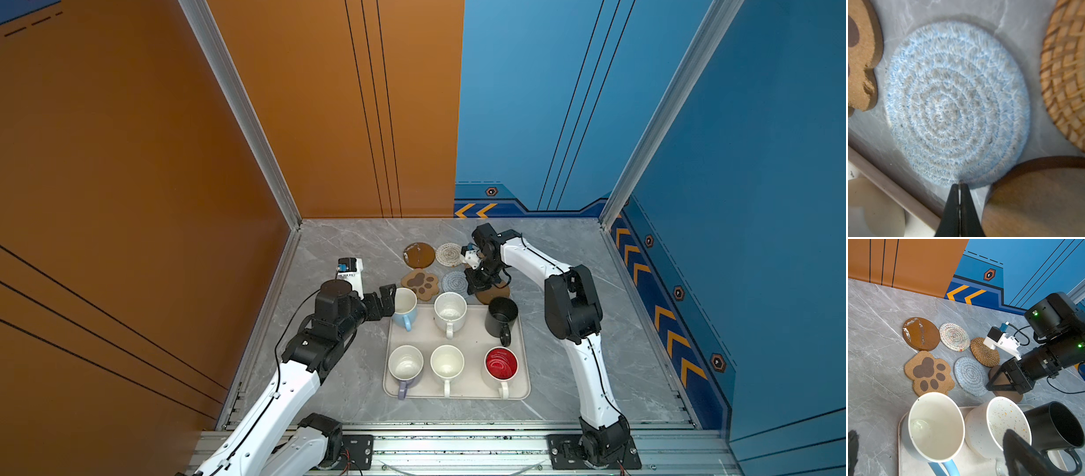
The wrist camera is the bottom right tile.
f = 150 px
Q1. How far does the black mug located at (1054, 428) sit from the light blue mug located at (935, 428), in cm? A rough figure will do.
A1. The light blue mug located at (935, 428) and the black mug located at (1054, 428) are 22 centimetres apart.

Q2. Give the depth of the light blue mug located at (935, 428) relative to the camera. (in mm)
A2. Measured from the camera, the light blue mug located at (935, 428) is 274 millimetres away.

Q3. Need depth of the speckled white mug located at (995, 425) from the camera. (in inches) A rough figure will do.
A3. From the lens, the speckled white mug located at (995, 425) is about 14 inches away.

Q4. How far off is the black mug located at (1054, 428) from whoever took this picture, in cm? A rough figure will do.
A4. The black mug located at (1054, 428) is at a depth of 33 centimetres.

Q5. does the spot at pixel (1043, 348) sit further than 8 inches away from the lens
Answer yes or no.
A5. Yes.

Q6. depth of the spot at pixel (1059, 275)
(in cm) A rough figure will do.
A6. Seen from the camera, the spot at pixel (1059, 275) lies at a depth of 70 centimetres.

